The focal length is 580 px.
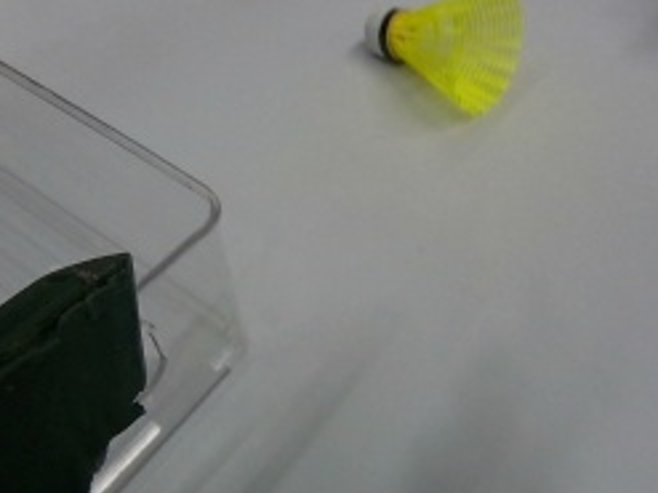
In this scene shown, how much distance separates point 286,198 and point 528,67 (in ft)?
0.54

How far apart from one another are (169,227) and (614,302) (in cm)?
18.9

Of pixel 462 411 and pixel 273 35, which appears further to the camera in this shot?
pixel 273 35

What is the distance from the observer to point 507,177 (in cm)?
27.0

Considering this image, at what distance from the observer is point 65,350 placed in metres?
0.07

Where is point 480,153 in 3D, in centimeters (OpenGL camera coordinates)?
(7.5, 4.6, -27.9)

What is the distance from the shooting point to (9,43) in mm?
333

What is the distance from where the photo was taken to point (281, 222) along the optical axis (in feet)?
0.83

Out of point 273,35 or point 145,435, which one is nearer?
point 145,435

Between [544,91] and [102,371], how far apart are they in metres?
0.29

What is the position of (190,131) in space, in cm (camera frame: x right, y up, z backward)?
(-6.7, 5.6, -28.8)

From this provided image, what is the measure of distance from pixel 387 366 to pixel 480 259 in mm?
64

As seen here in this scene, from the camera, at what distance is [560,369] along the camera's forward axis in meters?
0.21

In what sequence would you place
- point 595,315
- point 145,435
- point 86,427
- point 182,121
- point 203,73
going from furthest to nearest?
point 203,73, point 182,121, point 595,315, point 145,435, point 86,427

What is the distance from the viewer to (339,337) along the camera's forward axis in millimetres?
219

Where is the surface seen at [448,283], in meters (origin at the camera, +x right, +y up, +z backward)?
(0.049, -0.015, -0.233)

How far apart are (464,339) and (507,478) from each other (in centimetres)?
5.2

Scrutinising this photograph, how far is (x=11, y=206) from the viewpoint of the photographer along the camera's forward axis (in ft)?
0.85

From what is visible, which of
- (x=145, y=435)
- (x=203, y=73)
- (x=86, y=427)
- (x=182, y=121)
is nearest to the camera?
(x=86, y=427)

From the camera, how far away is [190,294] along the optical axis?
0.533 feet

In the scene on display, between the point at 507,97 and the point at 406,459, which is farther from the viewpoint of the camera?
the point at 507,97

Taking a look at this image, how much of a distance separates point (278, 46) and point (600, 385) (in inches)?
9.60

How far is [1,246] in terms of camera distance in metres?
0.25
